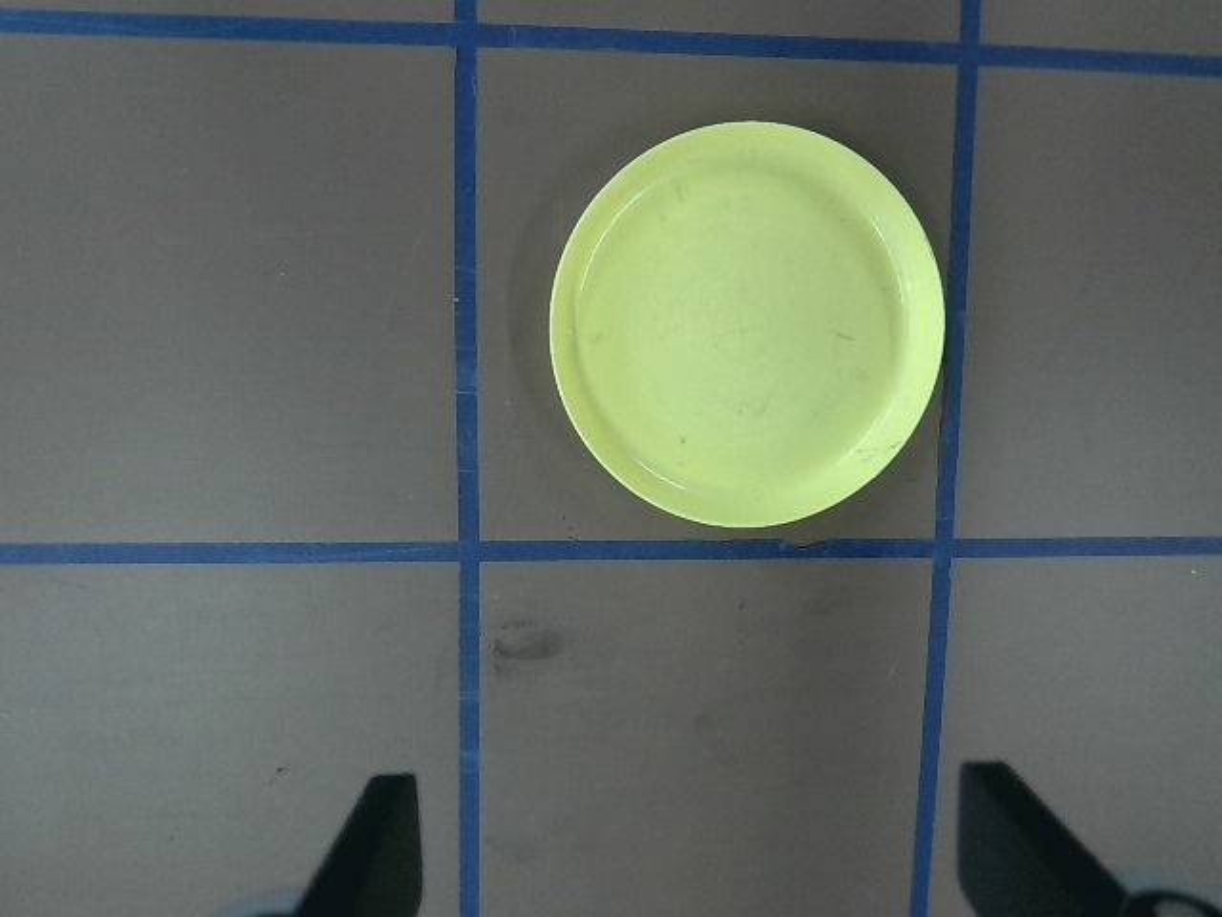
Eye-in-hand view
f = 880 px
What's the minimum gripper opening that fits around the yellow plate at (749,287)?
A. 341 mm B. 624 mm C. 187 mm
C.
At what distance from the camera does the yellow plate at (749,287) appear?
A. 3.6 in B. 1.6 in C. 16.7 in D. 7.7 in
C.
